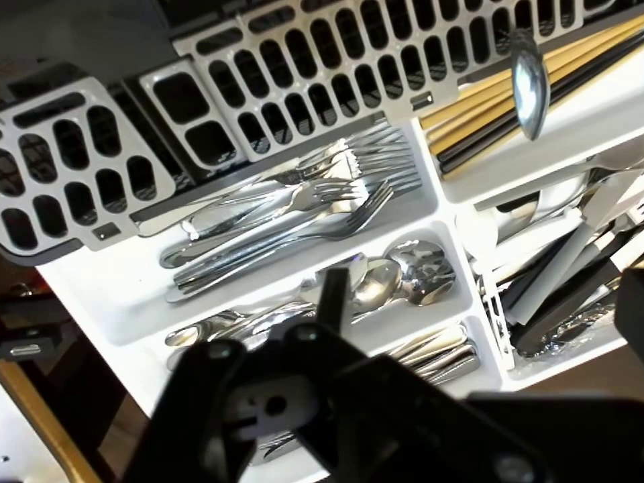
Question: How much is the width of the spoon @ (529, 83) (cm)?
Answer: Approx. 1.6 cm

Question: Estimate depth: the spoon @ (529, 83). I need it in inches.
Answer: Approx. 8.8 in

